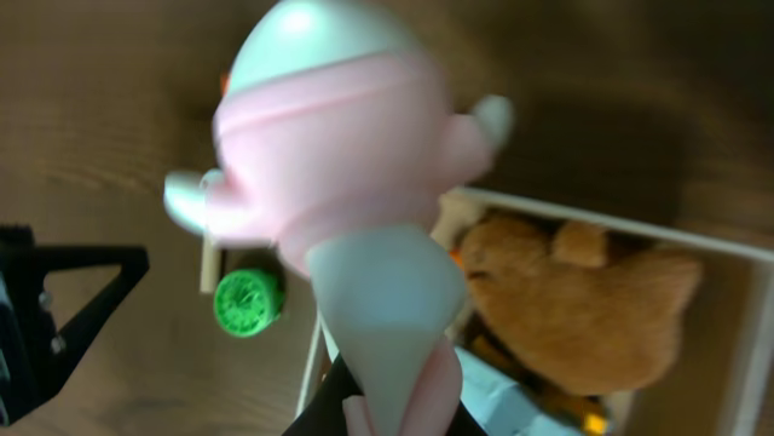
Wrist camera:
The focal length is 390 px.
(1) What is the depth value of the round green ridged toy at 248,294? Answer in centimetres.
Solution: 30.4 centimetres
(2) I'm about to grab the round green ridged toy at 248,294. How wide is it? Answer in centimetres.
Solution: 5.3 centimetres
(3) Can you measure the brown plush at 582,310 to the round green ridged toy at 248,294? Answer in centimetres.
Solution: 23.2 centimetres
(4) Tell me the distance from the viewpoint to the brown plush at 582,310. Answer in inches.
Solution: 7.4 inches
